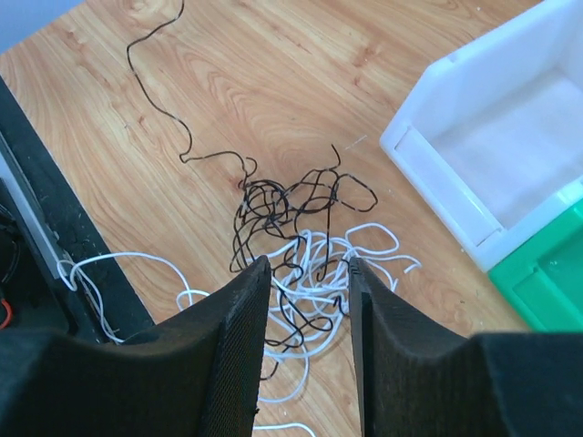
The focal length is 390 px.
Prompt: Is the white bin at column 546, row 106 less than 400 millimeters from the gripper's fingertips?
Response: Yes

